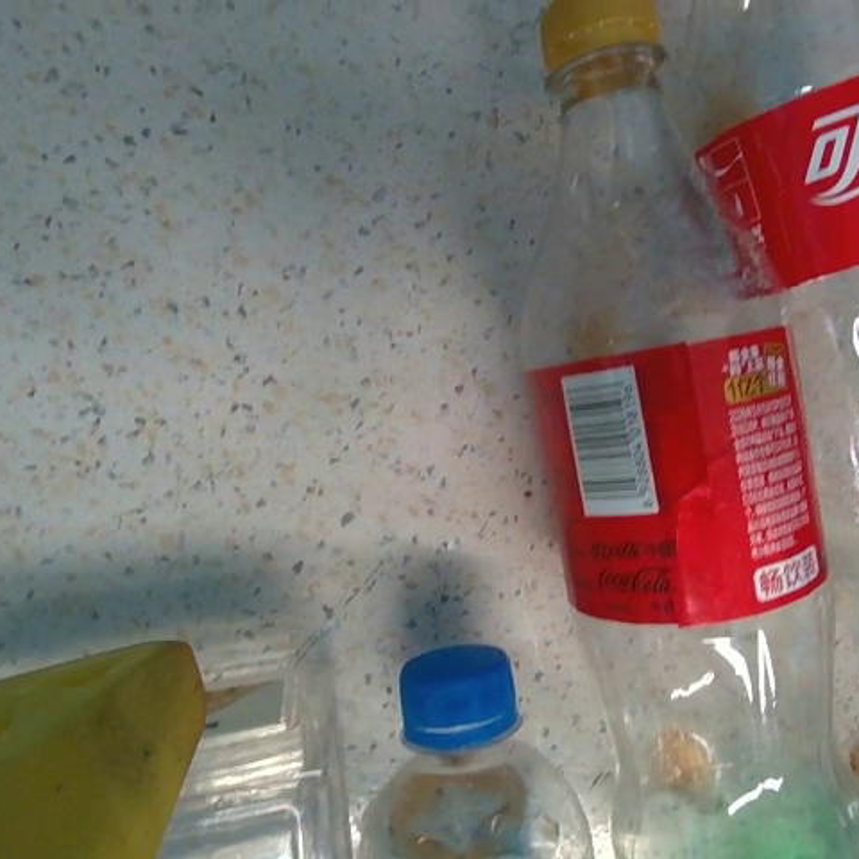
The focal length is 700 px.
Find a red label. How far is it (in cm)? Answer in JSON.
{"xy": [827, 178], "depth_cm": 17.7}
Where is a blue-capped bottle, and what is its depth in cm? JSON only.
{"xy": [476, 795], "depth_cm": 18.9}
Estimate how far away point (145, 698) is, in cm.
8.2
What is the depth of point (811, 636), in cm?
16.9
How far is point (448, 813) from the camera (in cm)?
18.6
